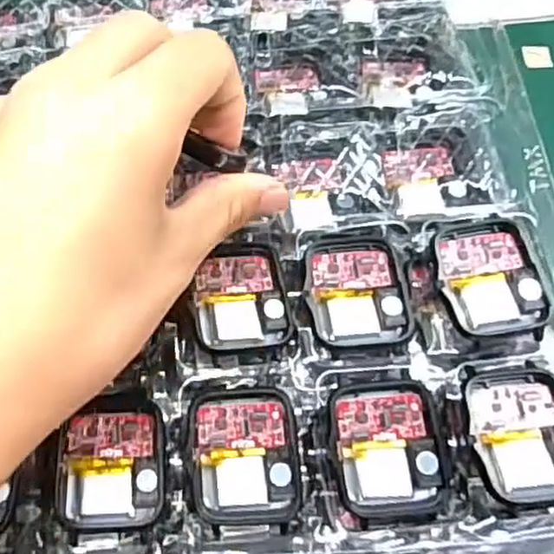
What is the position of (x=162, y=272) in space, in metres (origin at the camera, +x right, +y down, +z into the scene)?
(-0.034, -0.002, 0.190)

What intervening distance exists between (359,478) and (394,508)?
0.049 feet

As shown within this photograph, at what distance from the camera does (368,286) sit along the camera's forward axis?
0.268m

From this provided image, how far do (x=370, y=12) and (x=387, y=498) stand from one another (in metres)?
0.228

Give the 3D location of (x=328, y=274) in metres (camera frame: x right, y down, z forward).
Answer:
(0.018, -0.003, 0.267)

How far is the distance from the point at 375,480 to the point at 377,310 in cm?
6.0

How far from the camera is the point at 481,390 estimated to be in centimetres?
26.1

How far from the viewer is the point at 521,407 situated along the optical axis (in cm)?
25.9

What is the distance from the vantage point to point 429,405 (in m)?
0.249

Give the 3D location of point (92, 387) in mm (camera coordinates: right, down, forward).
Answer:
(-51, 29, 178)

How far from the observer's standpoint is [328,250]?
271mm

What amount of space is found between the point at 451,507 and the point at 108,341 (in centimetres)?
13.8

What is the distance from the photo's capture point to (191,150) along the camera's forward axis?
0.739 feet

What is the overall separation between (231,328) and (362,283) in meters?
0.055

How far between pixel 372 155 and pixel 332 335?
0.270 feet

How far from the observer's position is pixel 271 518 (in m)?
0.240

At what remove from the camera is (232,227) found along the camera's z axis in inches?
8.74

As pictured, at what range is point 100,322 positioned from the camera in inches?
6.74
